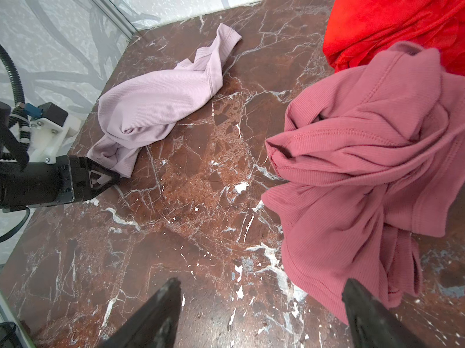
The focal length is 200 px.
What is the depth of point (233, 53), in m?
0.387
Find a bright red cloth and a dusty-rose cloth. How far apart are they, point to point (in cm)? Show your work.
Bright red cloth: at (440, 36), depth ≈ 19.0 cm
Dusty-rose cloth: at (380, 151), depth ≈ 15.1 cm
Gap across the image ≈ 13.6 cm
Depth gap = 19.0 − 15.1 = 3.9 cm
Distance = √(gap across the image² + depth gap²) = √(13.6² + 3.9²) = 14.1 cm
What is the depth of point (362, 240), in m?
0.160
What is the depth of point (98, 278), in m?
0.328
